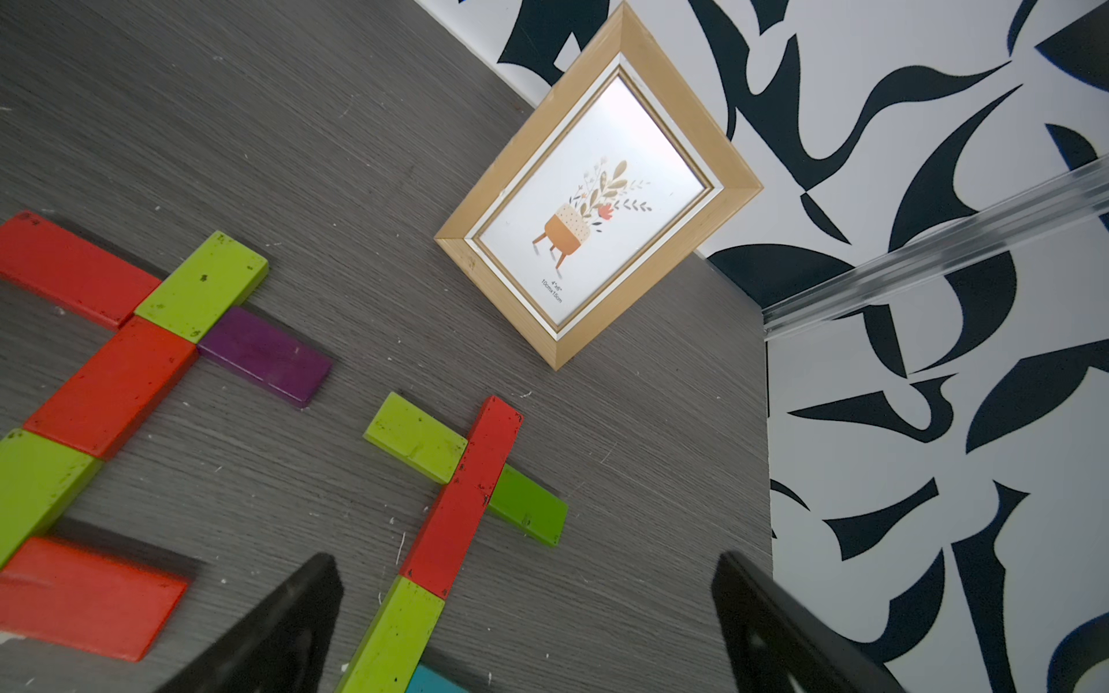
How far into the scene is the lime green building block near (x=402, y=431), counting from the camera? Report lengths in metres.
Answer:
0.242 m
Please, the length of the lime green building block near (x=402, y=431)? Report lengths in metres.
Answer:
0.058 m
